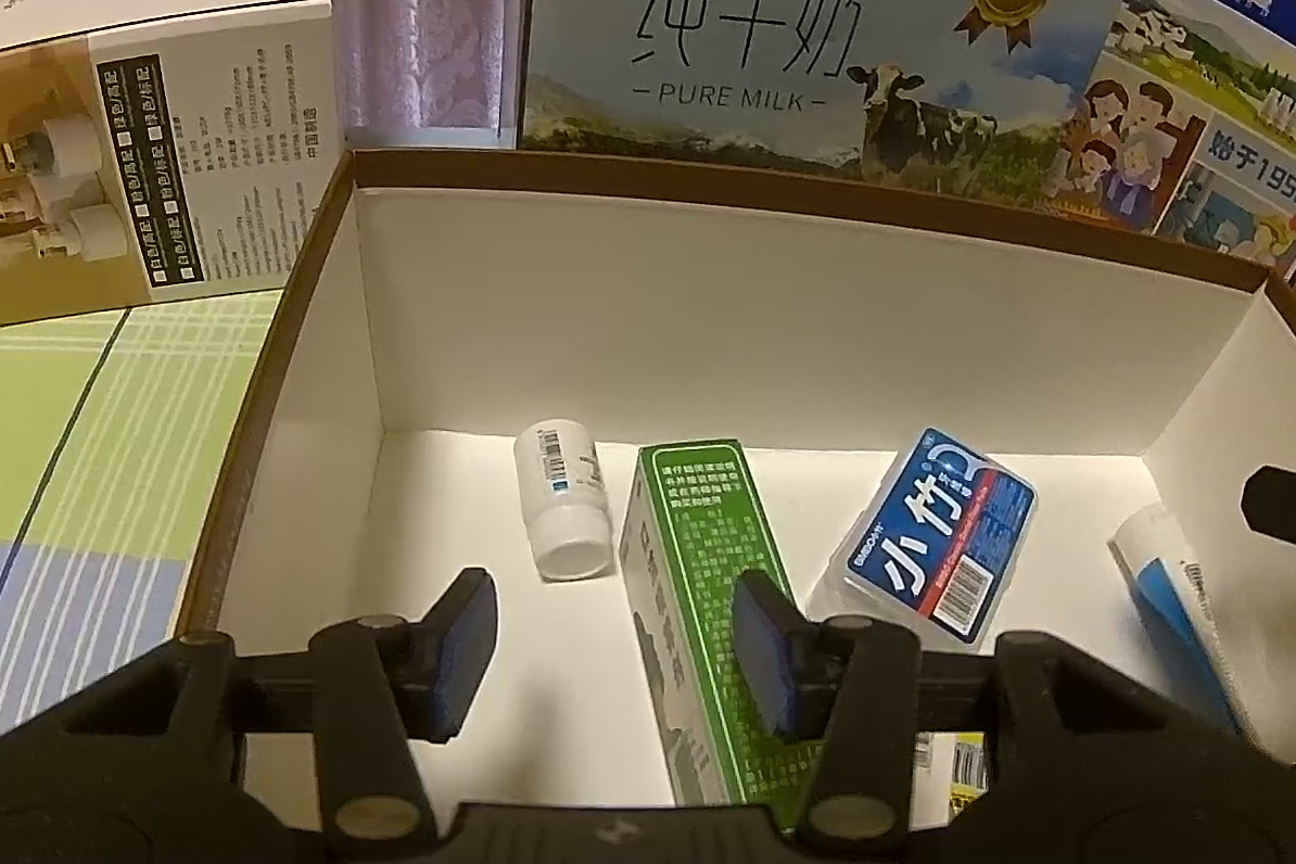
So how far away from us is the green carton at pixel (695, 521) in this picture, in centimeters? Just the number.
20.9
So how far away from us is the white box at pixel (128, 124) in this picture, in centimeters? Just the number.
25.3
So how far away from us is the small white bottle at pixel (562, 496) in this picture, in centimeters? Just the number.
24.8
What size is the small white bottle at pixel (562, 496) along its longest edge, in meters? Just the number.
0.052
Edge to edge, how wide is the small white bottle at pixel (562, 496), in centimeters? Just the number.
2.7
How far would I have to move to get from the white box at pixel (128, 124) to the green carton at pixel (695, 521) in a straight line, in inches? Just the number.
9.7
